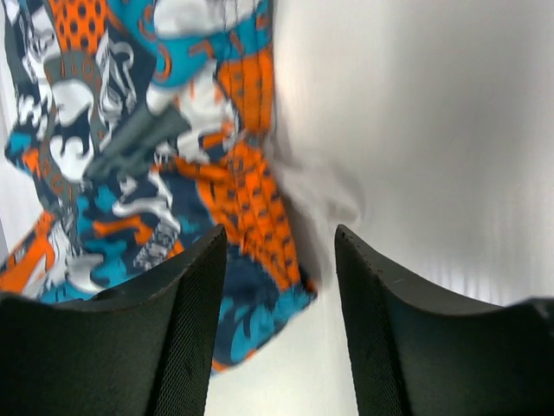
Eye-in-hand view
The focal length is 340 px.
Which of these two is further from the camera: pixel <353, 170>, pixel <199, 15>? -> pixel <199, 15>
Compute the norm of the vector from pixel <414, 221> to pixel <520, 59>. -> approx. 8.2 centimetres
At what distance from the camera does pixel <356, 230> appear? -> approx. 18.9 centimetres
Pixel <414, 221> — depth? -> approx. 17.0 centimetres
